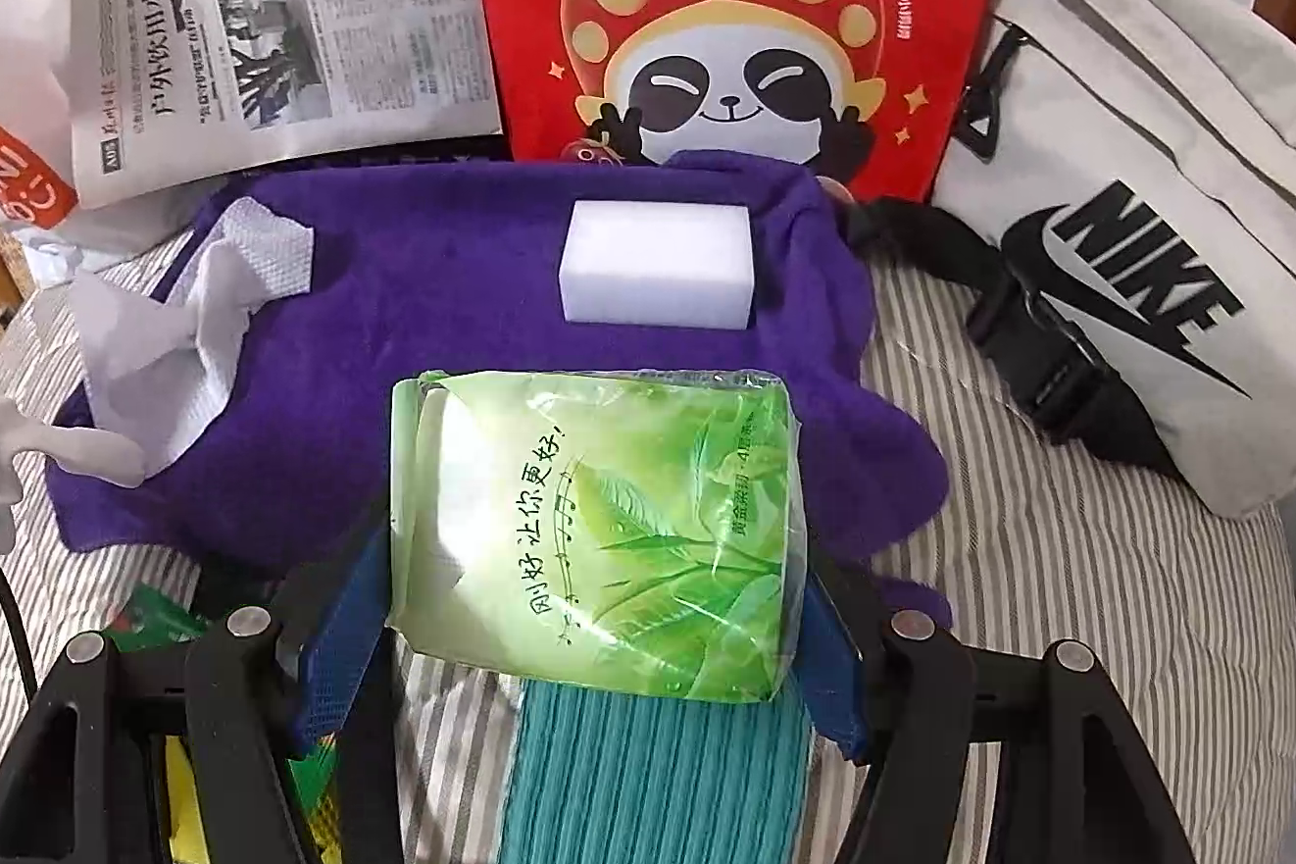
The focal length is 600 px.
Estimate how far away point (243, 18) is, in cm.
25.6
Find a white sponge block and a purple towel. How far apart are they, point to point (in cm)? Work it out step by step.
White sponge block: pixel (636, 260), depth ≈ 24.6 cm
Purple towel: pixel (434, 265), depth ≈ 30.0 cm
Gap across the image ≈ 9.8 cm
Depth gap = 30.0 − 24.6 = 5.4 cm
Straight-line distance = √(gap across the image² + depth gap²) = √(9.8² + 5.4²) = 11.2 cm
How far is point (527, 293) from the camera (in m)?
0.28
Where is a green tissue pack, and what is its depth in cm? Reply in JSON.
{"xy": [593, 530], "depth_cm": 9.5}
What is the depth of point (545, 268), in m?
0.29
